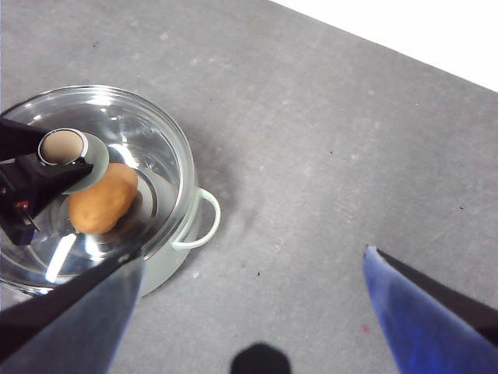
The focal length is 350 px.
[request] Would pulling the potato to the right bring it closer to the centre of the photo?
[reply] Yes.
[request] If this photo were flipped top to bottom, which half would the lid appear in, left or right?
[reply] Left.
